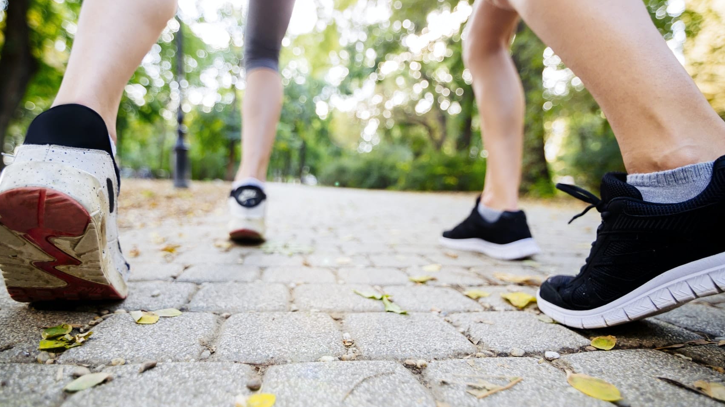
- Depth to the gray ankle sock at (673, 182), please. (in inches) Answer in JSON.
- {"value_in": 15.3}
